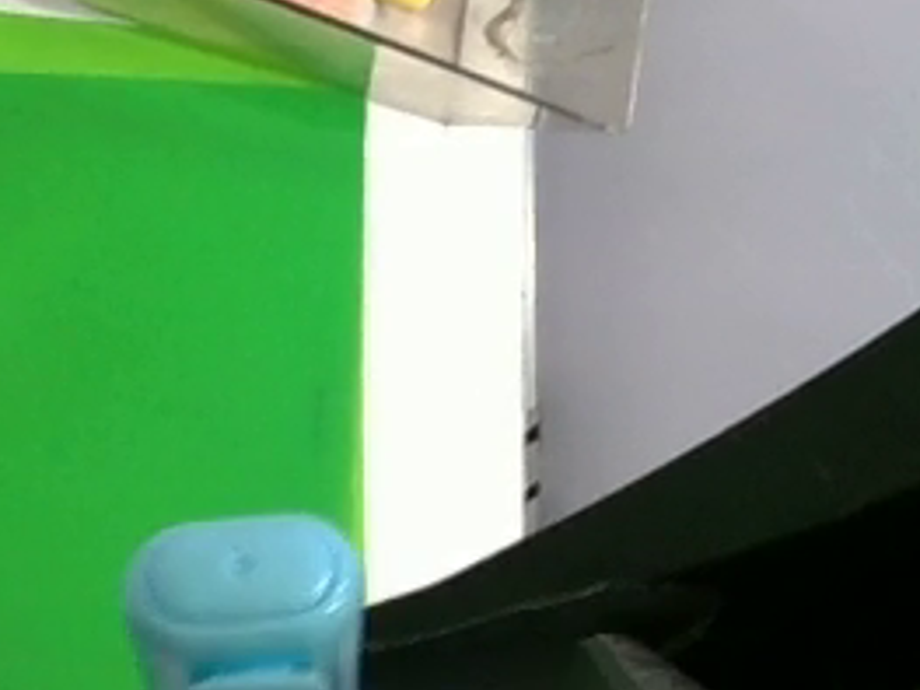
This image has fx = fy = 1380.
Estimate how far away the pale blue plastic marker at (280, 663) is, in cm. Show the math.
True size ≈ 2.3 cm
Edge pixels: (141, 663), (358, 663)
Apparent size = 358 − 141 = 217 px
Distance from the camera = focal length × true size / apparent size = 1380 × 2.3 / 217 = 14.6 cm
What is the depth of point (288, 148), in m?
0.409
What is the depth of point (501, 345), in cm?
56.0
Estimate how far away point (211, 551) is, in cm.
13.7
